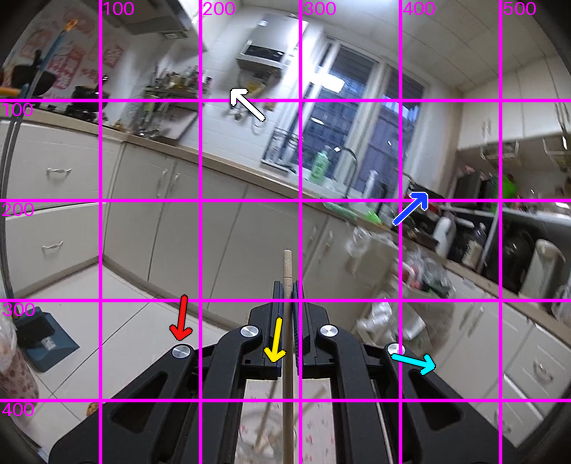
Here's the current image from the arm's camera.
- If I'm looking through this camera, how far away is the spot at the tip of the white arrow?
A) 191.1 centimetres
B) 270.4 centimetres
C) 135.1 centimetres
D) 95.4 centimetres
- C)
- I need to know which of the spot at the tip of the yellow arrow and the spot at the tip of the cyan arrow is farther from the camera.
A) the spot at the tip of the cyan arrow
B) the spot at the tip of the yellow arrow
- A)
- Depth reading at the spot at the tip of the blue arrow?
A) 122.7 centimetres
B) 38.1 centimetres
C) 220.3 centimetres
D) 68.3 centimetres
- A)
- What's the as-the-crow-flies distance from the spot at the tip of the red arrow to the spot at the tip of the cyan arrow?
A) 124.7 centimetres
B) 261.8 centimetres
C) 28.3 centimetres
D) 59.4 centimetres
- A)
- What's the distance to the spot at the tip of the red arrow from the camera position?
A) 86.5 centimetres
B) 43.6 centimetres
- A)
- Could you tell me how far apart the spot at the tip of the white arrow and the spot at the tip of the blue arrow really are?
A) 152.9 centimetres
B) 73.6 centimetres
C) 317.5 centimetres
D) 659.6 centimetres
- A)
